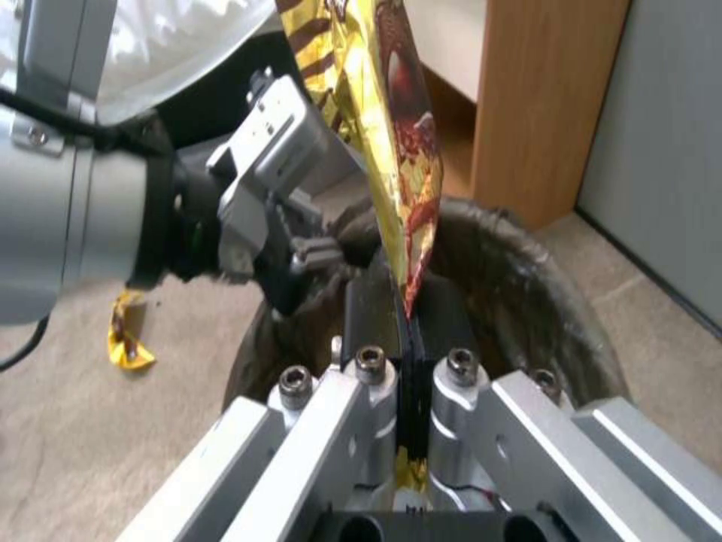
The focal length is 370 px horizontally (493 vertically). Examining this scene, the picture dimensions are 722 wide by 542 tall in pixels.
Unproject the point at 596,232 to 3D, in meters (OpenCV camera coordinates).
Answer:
(0.555, -0.068, 0.856)

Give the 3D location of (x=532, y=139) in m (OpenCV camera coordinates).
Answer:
(0.347, -0.200, 0.735)

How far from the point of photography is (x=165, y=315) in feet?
2.758

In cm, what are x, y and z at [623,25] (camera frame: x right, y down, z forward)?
(49.7, -34.7, 68.2)

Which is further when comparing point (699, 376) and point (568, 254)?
point (568, 254)

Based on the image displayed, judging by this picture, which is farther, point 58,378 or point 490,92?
point 58,378

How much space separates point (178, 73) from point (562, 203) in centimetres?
90.2

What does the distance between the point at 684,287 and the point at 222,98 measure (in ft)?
3.384

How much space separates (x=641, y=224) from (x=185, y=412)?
0.969 meters

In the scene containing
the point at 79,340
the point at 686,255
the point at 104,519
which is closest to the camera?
the point at 104,519

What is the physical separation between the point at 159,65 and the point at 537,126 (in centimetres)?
79.0

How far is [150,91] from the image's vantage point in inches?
31.27

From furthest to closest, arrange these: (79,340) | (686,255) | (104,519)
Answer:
(79,340) > (686,255) > (104,519)

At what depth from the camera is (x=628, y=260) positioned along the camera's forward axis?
31.43 inches

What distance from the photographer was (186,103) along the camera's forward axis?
836 mm

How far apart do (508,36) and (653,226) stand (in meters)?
0.439

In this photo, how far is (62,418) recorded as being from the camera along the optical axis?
27.77 inches

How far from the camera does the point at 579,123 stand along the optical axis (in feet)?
2.525

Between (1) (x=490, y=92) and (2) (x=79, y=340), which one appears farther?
(2) (x=79, y=340)

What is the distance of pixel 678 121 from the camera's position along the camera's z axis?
642 mm

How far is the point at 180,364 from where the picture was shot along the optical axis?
760mm

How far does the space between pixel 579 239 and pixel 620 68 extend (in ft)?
0.921

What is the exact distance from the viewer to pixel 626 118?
0.723 m
